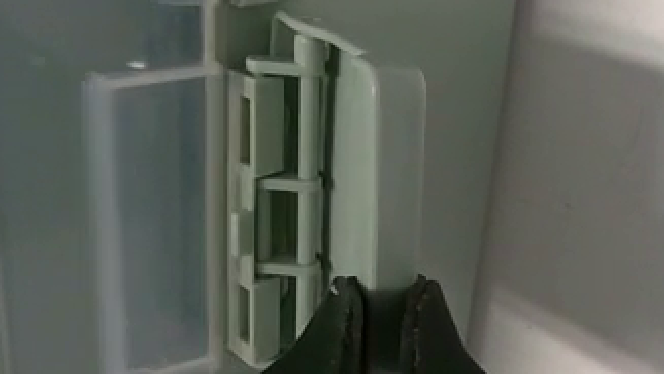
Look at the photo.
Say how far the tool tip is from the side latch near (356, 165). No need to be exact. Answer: Approx. 3cm
